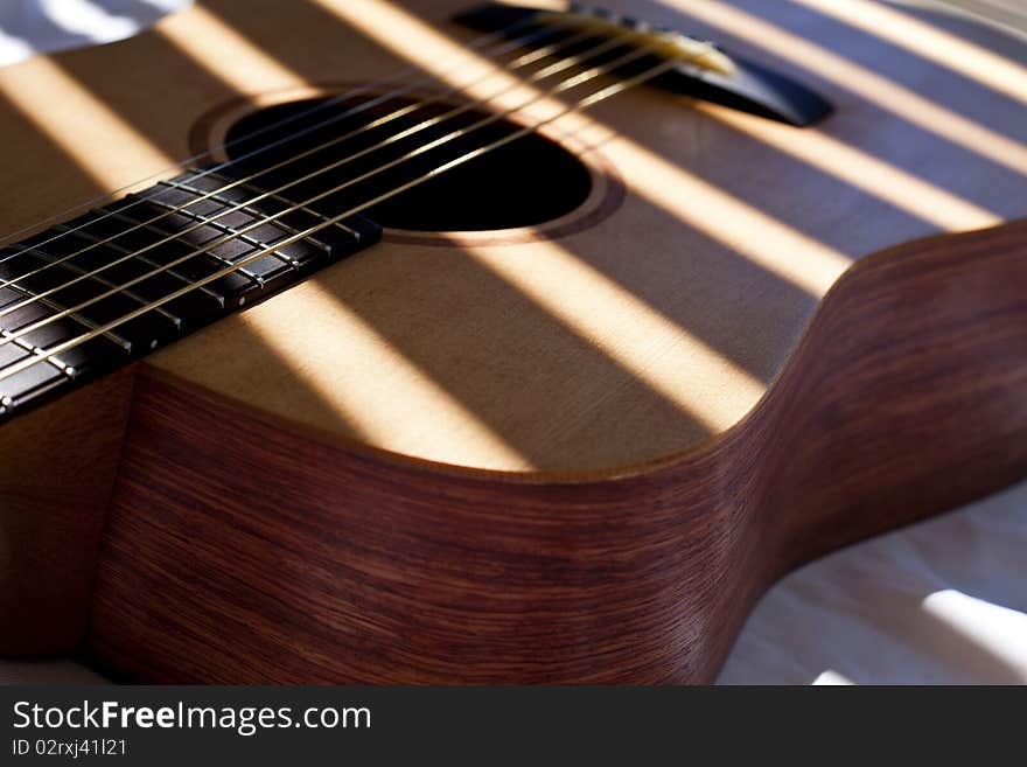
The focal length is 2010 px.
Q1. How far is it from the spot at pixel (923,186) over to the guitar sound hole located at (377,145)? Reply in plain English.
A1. Close to 15.6 centimeters.

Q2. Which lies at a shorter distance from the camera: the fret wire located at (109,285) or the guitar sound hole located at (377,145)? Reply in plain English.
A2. That would be the fret wire.

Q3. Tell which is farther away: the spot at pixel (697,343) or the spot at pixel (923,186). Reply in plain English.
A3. It's the spot at pixel (923,186).

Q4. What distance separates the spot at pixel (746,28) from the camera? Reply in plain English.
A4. Roughly 67.1 centimeters.

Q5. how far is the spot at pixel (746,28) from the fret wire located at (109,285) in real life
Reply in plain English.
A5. My estimate is 28.1 centimeters.

